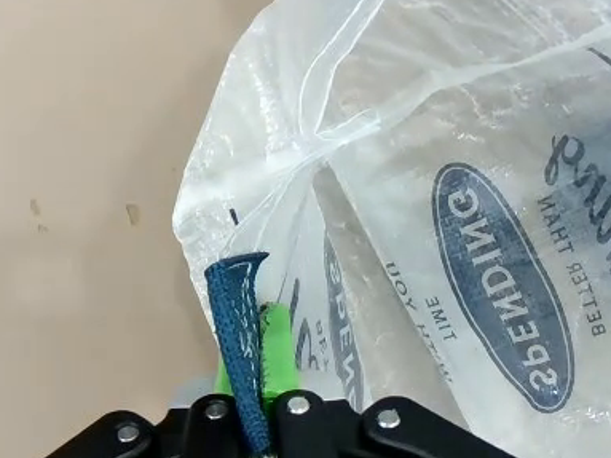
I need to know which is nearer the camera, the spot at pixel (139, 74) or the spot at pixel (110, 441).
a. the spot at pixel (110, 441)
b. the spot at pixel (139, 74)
a
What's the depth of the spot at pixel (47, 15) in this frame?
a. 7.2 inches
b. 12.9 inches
b
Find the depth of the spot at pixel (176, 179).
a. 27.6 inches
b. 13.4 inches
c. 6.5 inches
b
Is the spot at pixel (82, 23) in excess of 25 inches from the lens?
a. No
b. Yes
a
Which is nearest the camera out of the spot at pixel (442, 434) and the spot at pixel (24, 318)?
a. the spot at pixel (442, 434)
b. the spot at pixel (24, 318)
a
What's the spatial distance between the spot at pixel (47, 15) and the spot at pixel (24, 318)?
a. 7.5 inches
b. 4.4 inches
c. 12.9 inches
a
